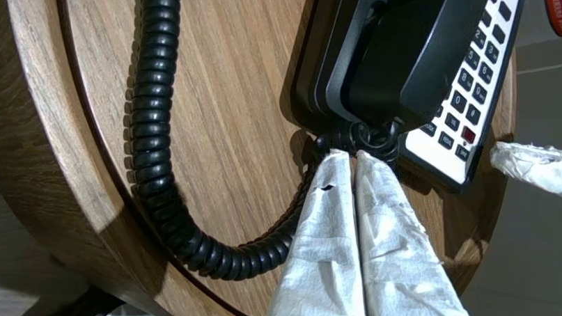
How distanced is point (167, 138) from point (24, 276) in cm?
70.1

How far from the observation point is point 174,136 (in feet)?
0.670

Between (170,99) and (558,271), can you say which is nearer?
(170,99)

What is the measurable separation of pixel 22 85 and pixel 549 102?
108.4 cm

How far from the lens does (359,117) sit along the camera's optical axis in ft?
0.750

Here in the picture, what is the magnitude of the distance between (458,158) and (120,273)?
0.213 meters

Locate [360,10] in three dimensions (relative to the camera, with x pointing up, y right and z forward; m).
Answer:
(0.071, 0.038, 0.220)

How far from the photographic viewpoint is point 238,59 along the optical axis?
0.225 meters

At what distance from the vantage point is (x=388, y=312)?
75mm

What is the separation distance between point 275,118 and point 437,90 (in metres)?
0.083

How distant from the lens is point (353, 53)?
0.731 ft

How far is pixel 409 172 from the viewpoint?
30.3 cm

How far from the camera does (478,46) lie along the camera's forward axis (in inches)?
11.29

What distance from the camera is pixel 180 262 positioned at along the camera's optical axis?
0.669 ft

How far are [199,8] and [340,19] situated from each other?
6.7cm

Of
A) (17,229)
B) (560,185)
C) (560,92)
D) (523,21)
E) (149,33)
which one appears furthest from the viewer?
(560,92)

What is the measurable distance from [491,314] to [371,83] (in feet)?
3.233

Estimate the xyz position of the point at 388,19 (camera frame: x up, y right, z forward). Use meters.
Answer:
(0.067, 0.052, 0.220)

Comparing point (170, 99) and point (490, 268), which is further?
point (490, 268)

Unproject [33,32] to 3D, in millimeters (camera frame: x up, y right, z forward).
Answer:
(43, -84, 162)

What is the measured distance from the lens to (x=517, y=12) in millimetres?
314

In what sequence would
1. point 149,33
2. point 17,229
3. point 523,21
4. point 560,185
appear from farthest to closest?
point 17,229 > point 523,21 > point 560,185 > point 149,33

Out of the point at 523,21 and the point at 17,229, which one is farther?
the point at 17,229
